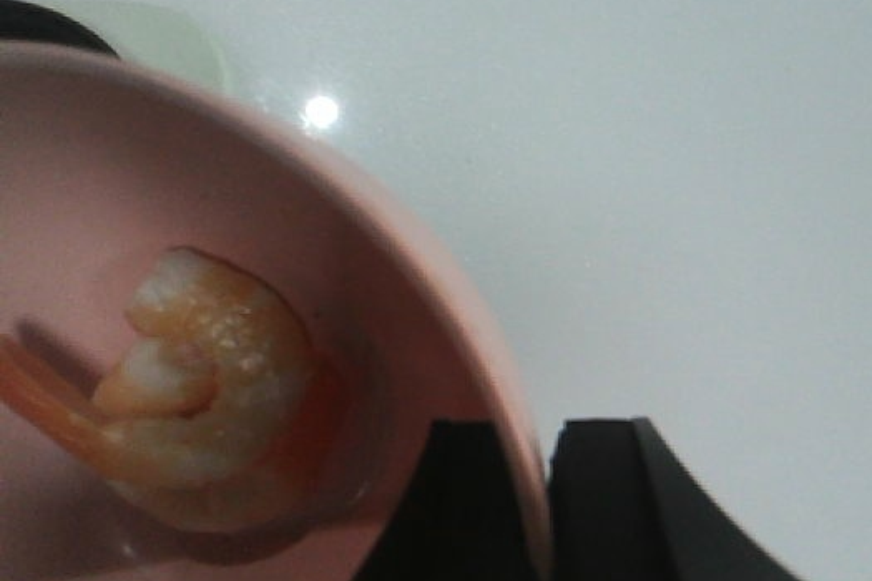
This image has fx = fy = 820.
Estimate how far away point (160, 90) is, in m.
0.121
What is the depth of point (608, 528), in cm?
8.5
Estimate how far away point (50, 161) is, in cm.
12.9
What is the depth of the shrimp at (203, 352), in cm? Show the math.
True size ≈ 4.1 cm
Edge pixels: (103, 477), (260, 282)
Size in the image = √((260 - 103)² + (477 - 282)²) = 250 px
Depth = focal length · true size / size in the image = 820 · 4.1 / 250 = 13.4 cm
